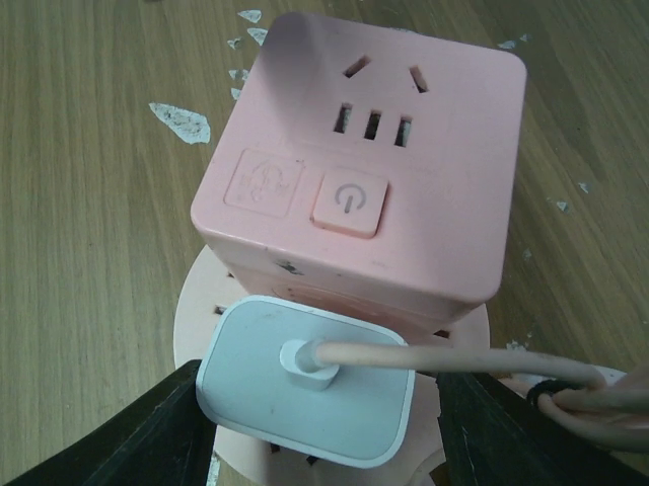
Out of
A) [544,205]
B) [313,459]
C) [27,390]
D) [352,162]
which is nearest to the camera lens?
[352,162]

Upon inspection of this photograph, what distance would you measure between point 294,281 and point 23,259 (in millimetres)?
144

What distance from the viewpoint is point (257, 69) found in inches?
3.40

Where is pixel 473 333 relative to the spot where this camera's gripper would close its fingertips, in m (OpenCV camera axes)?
(0.046, -0.005, 0.029)

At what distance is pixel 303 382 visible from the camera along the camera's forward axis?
0.08 meters

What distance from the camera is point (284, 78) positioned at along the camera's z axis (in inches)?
3.36

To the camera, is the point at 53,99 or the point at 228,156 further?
the point at 53,99

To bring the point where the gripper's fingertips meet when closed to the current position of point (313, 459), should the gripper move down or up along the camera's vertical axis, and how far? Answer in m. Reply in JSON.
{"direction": "down", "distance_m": 0.029}

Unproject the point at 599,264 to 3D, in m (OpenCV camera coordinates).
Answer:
(0.112, 0.008, 0.161)

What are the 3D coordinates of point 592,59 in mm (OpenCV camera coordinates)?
(134, -93, 197)

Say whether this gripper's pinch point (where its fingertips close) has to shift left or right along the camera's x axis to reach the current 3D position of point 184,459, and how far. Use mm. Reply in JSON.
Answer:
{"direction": "left", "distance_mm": 30}

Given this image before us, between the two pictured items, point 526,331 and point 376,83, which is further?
point 526,331

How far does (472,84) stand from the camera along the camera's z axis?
0.08 metres

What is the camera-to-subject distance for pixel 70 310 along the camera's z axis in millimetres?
157

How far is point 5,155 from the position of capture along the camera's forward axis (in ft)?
0.60

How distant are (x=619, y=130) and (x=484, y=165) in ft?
0.51

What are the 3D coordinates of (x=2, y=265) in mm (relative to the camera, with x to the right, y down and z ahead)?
(-135, 9, 164)

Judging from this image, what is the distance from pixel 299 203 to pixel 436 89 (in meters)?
0.04

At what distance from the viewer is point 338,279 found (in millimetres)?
76

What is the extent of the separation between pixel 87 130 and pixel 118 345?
4.14 inches

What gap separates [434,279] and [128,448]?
5.6 centimetres

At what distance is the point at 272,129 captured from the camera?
0.08m

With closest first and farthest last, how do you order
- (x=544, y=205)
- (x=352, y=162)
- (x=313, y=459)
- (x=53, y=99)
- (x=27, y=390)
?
1. (x=352, y=162)
2. (x=313, y=459)
3. (x=27, y=390)
4. (x=544, y=205)
5. (x=53, y=99)

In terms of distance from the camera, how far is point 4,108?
192mm

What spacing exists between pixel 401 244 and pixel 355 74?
1.60 inches

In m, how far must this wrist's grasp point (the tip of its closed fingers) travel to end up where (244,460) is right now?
0.04
